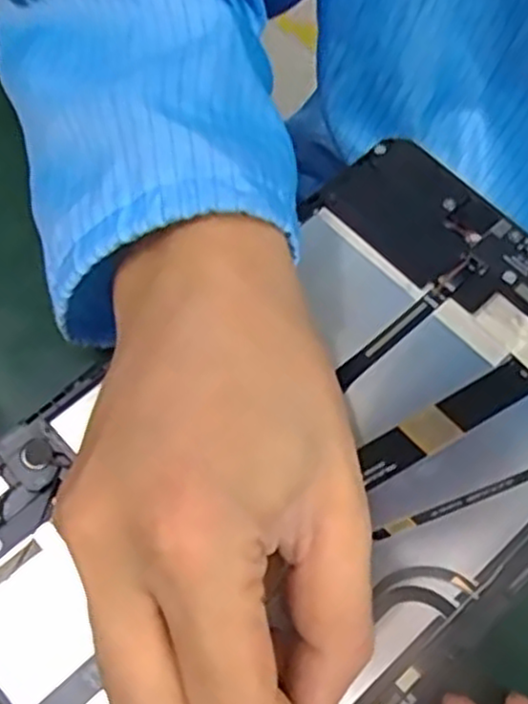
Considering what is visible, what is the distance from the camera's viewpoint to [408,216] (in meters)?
0.289

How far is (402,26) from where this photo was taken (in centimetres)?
31.1

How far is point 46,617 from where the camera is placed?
0.226 metres

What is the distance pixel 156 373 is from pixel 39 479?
77 millimetres

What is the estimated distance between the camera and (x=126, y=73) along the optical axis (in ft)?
0.820

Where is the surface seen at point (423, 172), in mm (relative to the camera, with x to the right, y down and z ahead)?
(62, -69, 299)

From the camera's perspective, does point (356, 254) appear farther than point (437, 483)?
Yes

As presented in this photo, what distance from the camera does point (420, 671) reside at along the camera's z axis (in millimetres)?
218

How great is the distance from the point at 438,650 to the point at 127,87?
0.651 feet

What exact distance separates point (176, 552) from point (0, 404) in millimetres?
158

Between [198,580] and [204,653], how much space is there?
0.058 ft

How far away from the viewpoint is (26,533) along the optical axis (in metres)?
0.235

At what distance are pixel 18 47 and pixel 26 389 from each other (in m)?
0.137

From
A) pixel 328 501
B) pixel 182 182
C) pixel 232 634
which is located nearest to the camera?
pixel 232 634

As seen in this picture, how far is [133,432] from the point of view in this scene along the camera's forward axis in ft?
0.587

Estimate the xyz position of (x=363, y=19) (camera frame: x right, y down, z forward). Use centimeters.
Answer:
(4.0, -13.2, 31.1)

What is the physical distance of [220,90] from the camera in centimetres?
24.7

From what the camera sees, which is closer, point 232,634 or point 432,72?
point 232,634

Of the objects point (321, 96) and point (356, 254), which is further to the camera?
point (321, 96)

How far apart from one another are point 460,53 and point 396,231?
92 mm

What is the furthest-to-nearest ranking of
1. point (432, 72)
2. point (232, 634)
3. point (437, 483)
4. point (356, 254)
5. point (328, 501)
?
1. point (432, 72)
2. point (356, 254)
3. point (437, 483)
4. point (328, 501)
5. point (232, 634)

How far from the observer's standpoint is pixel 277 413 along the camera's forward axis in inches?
7.07

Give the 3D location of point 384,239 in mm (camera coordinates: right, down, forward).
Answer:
(45, -41, 286)
